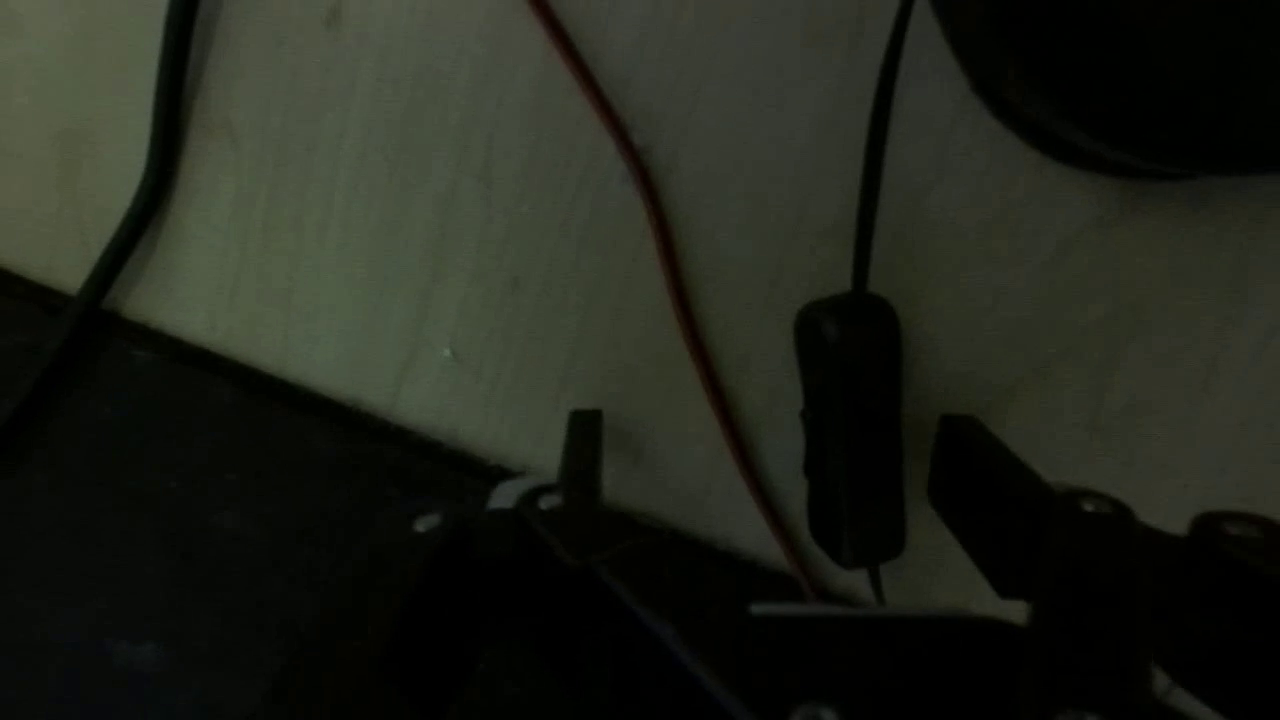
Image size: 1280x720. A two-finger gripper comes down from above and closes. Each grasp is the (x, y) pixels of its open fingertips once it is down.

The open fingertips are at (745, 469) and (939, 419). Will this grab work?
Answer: Yes

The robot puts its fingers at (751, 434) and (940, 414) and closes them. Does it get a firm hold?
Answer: Yes

